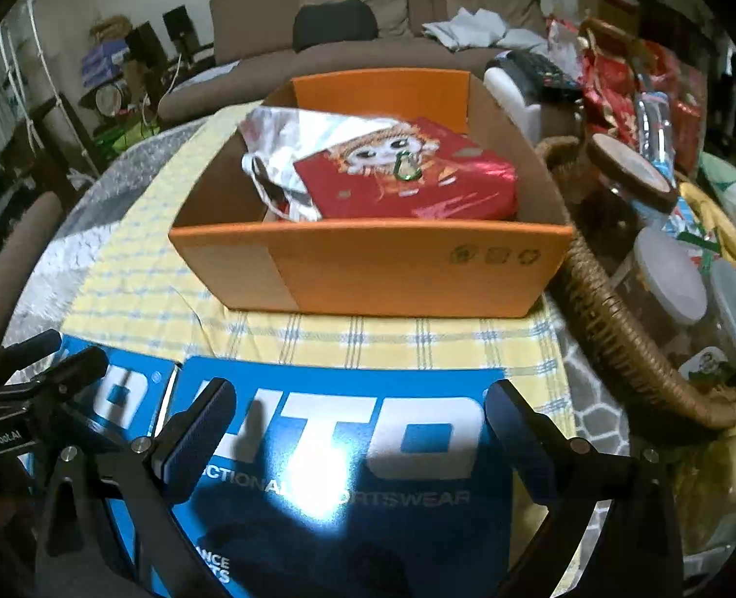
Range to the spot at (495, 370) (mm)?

~130 millimeters

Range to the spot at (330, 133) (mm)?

~300 millimeters

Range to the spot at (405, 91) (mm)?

~321 millimeters

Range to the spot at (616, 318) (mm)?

~128 millimeters

